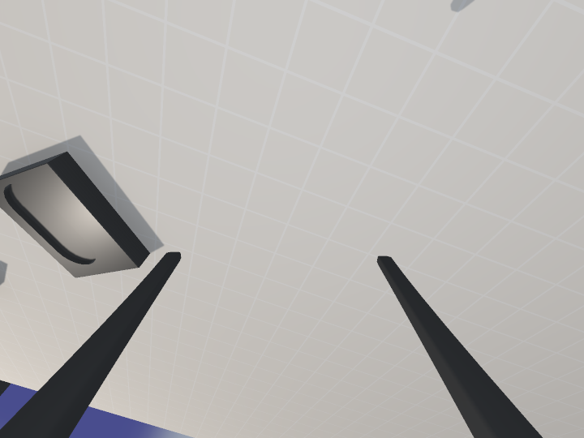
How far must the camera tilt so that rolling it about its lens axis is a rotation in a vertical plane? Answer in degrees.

52

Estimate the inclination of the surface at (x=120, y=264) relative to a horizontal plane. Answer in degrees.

0

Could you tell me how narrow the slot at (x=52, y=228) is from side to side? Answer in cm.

3.9

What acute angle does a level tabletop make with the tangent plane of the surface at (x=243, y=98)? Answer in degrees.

0

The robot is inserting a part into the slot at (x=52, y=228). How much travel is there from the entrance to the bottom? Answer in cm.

0.5

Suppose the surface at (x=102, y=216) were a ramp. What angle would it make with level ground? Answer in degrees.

90

